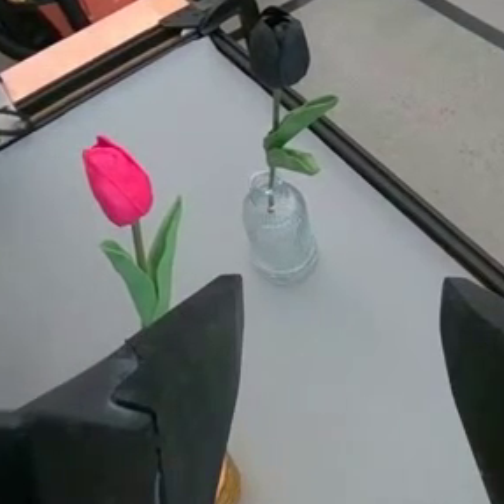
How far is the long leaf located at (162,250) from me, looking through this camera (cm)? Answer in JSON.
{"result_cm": 31.2}
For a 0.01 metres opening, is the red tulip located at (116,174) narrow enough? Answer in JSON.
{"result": false}
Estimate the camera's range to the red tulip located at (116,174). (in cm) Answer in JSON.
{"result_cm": 27.8}
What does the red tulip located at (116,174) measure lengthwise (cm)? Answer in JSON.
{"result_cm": 4.4}
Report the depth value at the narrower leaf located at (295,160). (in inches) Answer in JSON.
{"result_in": 15.6}
